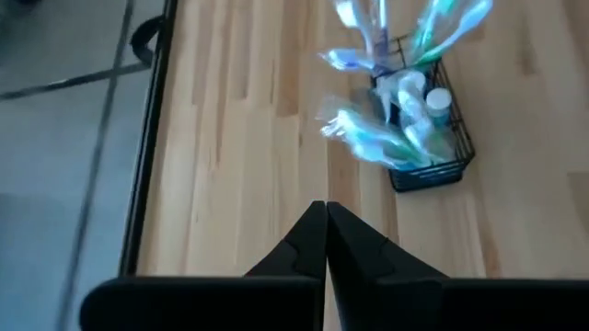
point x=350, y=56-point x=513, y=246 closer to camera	Point x=350, y=56
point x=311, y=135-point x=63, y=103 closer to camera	Point x=311, y=135
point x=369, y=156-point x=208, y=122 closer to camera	Point x=369, y=156
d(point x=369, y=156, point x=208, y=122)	14.1 in
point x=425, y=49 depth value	11.8 in
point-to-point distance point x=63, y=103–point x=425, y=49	104.6 in
